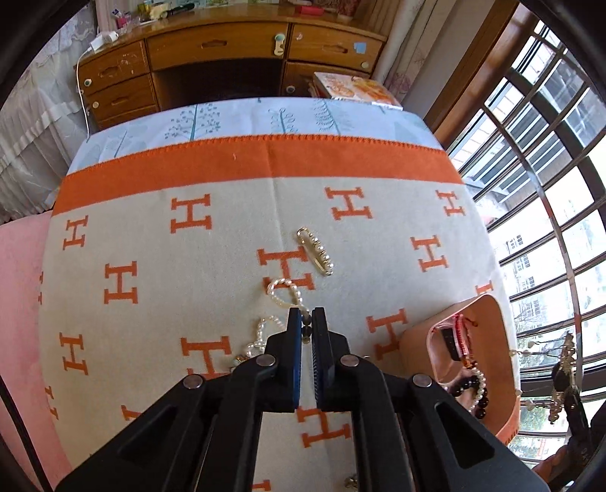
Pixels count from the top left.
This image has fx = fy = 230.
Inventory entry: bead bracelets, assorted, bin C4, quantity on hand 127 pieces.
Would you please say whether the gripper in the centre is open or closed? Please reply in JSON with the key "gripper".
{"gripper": "closed"}
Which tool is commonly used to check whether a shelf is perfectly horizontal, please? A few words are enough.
A spirit level
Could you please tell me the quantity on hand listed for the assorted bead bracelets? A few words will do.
127 pieces
how about the peach tray seen at (x=488, y=314), is it farther than 34 cm from the camera
Reply YES or NO.
NO.
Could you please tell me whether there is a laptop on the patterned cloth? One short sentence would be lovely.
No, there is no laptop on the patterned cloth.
Out of the orange-and-cream H-patterned blanket seen at (x=227, y=211) and the point at (x=184, y=375), which is closer in?
point at (x=184, y=375)
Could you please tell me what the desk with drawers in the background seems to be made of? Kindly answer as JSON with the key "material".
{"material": "wood"}
